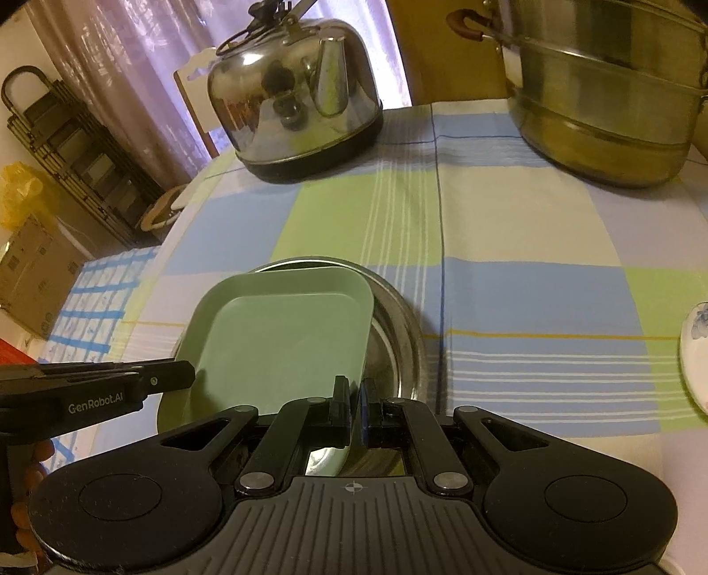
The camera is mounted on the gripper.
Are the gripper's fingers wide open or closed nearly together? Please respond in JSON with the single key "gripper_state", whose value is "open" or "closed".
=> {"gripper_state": "closed"}
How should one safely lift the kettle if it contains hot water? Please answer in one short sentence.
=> Hold it by the top handle and keep the spout pointed away from people.
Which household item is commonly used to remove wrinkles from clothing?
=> A clothes iron.
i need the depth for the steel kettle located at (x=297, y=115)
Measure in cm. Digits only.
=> 33.4
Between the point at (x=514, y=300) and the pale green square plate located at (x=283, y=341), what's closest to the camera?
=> pale green square plate located at (x=283, y=341)
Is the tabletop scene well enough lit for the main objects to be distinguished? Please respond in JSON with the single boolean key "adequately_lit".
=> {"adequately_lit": true}
